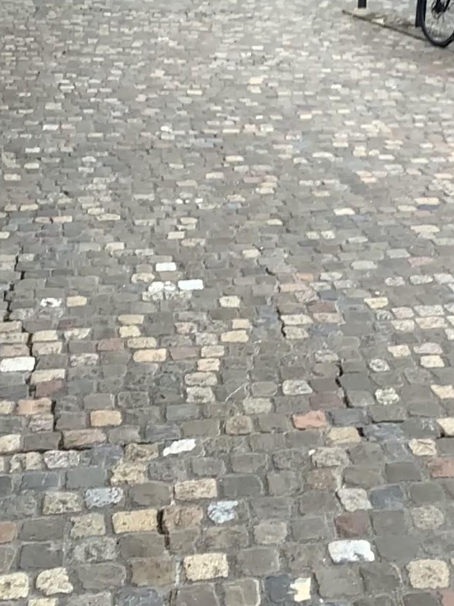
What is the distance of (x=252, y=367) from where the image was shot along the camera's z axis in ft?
10.6

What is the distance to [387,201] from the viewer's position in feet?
15.2

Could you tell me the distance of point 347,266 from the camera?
4.01 metres

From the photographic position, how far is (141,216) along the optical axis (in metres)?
4.48

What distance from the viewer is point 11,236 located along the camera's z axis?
4293 mm

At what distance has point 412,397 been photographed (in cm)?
304

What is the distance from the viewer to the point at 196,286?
385 cm
